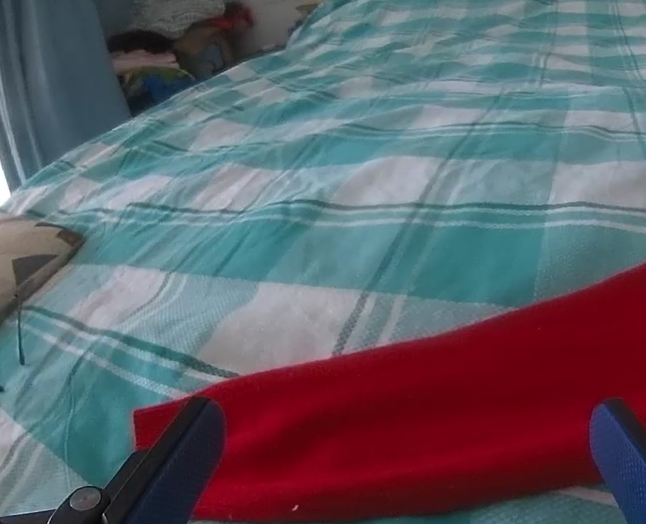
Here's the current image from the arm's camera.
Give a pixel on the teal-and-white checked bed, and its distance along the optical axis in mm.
[448, 165], 361 millimetres
